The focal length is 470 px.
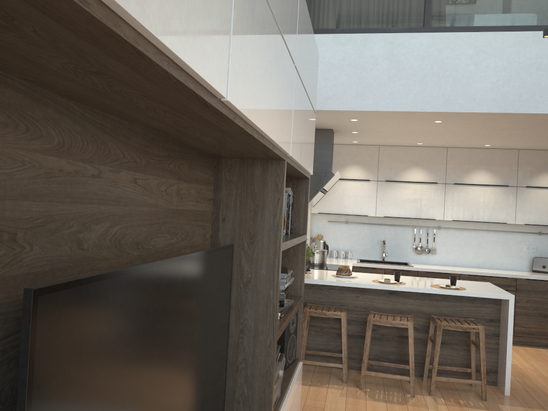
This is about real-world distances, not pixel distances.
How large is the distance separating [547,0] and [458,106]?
45.7 inches

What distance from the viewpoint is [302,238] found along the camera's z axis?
2812mm

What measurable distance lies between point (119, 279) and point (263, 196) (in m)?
1.08

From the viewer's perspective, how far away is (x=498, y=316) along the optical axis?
4246mm

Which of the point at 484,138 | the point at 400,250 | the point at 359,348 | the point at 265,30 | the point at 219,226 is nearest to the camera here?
the point at 265,30

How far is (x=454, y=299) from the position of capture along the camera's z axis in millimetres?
4316

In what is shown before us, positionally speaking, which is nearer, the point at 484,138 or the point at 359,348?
the point at 359,348

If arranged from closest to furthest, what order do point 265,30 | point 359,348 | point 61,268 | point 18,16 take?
point 18,16
point 61,268
point 265,30
point 359,348

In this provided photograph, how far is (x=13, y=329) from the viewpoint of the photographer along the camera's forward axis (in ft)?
2.97

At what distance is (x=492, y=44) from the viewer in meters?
4.10

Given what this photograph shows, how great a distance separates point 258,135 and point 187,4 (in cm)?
69

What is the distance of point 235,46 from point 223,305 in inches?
42.1

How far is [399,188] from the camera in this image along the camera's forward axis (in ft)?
20.4

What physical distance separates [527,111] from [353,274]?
2.13 m

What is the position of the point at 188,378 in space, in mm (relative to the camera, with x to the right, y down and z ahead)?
(-268, 544, 1492)

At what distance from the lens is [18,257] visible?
0.91 m

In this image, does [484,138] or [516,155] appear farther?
[516,155]

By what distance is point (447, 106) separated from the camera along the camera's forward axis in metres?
4.15

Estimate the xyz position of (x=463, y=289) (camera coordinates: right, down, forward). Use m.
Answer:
(1.68, 0.74, 4.21)

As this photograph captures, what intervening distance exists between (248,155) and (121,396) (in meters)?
1.10

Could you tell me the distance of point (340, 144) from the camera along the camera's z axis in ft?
20.9

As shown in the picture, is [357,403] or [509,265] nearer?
[357,403]

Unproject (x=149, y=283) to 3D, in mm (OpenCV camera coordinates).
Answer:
(-308, 192, 1171)
